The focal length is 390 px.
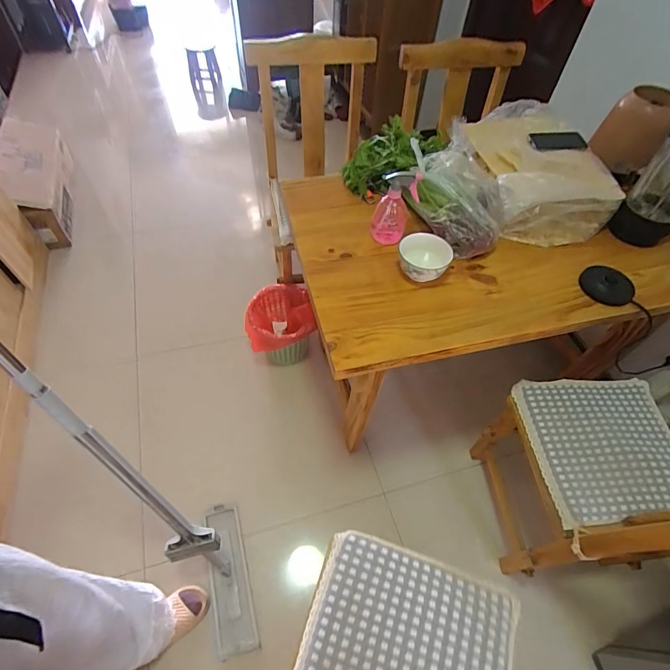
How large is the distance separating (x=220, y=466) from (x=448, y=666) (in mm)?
1154

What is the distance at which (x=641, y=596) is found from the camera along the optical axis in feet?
4.432

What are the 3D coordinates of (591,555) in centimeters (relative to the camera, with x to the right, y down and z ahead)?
(56.5, 48.6, 83.0)

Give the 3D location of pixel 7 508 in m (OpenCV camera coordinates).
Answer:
(-1.077, 0.575, 1.243)

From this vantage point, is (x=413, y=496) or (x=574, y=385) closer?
(x=574, y=385)

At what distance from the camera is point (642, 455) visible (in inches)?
40.03

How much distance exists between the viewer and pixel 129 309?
1.896m

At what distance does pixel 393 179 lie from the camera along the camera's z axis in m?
0.952

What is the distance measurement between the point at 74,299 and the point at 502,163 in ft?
6.083

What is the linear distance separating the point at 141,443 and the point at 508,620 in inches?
59.19

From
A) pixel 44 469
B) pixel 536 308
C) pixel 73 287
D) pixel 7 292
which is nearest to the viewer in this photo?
pixel 536 308

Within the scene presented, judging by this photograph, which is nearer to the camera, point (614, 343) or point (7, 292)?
point (614, 343)

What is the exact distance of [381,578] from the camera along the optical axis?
2.610ft

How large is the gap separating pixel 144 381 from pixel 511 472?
1569 mm

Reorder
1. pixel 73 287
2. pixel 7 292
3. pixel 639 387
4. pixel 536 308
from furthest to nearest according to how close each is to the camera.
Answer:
1. pixel 73 287
2. pixel 7 292
3. pixel 639 387
4. pixel 536 308

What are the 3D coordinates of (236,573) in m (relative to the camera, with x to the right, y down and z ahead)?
(-0.309, 0.751, 1.176)

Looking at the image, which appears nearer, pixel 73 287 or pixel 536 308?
pixel 536 308

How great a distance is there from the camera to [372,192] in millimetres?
1168

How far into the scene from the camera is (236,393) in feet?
5.683

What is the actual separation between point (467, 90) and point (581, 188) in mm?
725

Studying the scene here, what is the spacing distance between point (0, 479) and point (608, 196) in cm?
205.3

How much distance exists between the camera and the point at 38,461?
133.5 centimetres

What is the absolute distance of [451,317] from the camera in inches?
35.77
